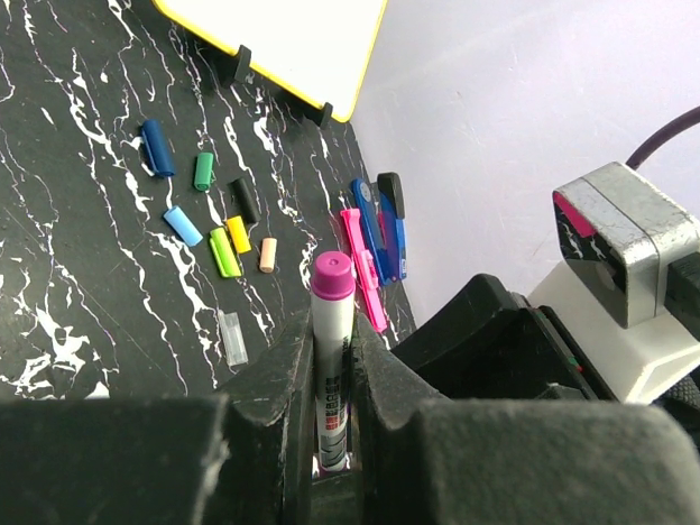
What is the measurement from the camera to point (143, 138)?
0.316m

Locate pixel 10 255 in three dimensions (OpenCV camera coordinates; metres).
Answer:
(-0.177, -0.004, 0.222)

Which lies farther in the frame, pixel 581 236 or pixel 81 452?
pixel 581 236

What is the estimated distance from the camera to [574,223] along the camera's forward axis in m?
0.157

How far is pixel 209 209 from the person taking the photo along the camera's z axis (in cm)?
35.8

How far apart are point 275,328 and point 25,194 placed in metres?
0.215

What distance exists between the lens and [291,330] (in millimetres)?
120

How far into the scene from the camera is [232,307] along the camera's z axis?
353mm

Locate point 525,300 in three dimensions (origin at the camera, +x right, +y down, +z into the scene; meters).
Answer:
(0.074, 0.016, 0.186)

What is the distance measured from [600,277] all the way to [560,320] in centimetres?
2.7

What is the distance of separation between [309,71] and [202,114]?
154mm

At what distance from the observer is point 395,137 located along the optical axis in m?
0.679

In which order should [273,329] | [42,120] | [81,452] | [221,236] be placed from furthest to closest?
[273,329], [221,236], [42,120], [81,452]

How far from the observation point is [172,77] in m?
0.358

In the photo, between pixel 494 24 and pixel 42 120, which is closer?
pixel 42 120

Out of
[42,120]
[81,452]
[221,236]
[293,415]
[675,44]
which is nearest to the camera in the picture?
[81,452]

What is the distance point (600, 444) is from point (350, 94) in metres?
0.569

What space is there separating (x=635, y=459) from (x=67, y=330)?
0.273 m

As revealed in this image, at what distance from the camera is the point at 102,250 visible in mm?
268

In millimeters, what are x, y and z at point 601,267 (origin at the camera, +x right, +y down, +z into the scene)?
(86, 2, 151)

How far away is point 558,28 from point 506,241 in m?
0.283

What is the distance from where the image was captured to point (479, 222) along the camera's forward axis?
0.651 meters

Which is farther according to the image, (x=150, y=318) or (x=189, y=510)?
(x=150, y=318)
